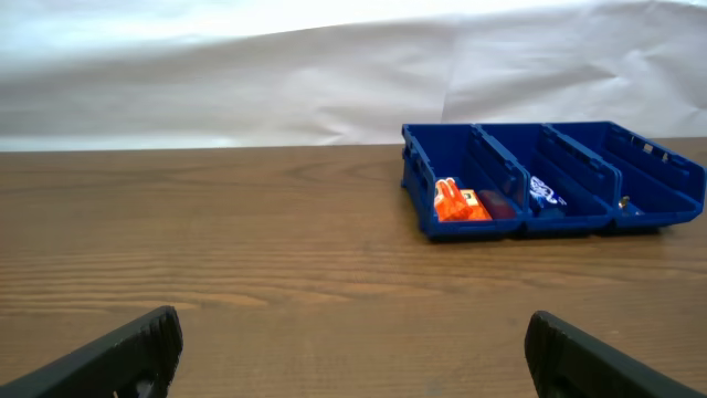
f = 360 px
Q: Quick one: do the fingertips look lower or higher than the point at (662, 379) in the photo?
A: higher
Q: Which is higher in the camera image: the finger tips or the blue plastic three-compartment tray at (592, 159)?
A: the blue plastic three-compartment tray at (592, 159)
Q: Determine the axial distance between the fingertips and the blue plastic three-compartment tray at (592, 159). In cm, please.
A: 31.3
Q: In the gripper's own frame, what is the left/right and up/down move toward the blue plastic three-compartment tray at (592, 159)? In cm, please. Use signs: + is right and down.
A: (25.0, 6.0)
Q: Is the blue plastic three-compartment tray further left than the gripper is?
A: no
